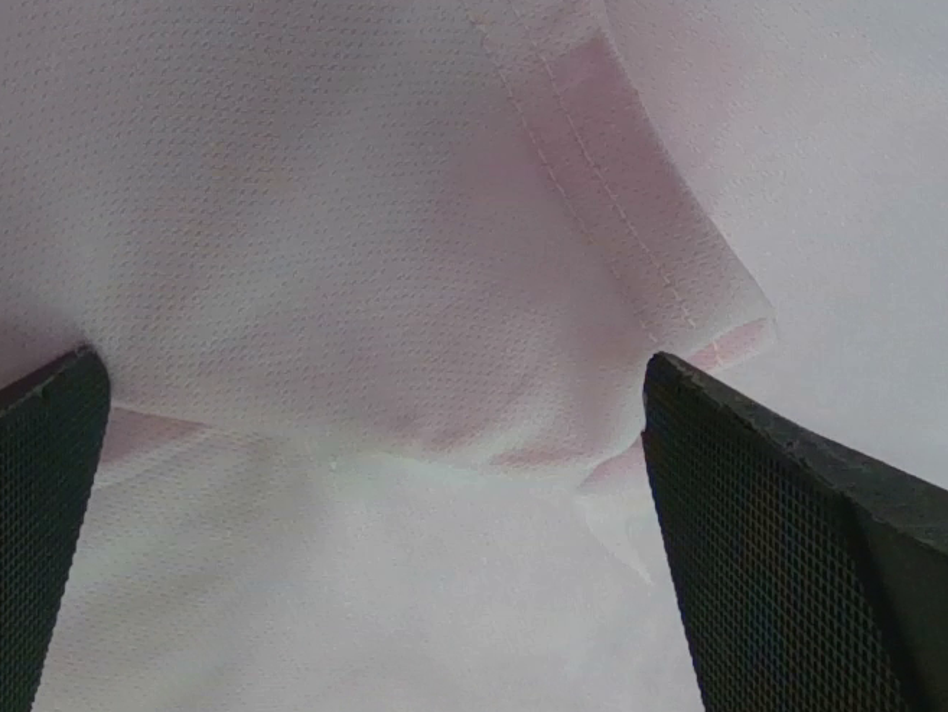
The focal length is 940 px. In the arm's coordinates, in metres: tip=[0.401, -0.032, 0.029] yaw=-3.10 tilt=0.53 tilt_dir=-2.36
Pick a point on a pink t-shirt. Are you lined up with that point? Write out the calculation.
Pink t-shirt: pixel (306, 117)
Where the gripper would land: (349, 343)
Gap right in the picture ≈ -0.004 m
Gap up in the picture ≈ 0.040 m
Picture right, in the arm's axes = (cos(yaw), sin(yaw)) = (cos(-3.10), sin(-3.10)) = (-0.999, -0.042)
Picture up, in the arm's axes = (-sin(yaw), cos(yaw)) = (0.042, -0.999)
Move = gap right × picture right + gap up × picture up = -0.004 × (-0.999, -0.042) + 0.040 × (0.042, -0.999) = (0.006, -0.040) m
Goal = tip + move = (0.401, -0.032) + (0.006, -0.040) = (0.407, -0.072) m
Distance to move = √(0.006² + (-0.040)²) = 0.040 m
Lined up (within 0.02 m)? 0.040 ≥ 0.02, so no
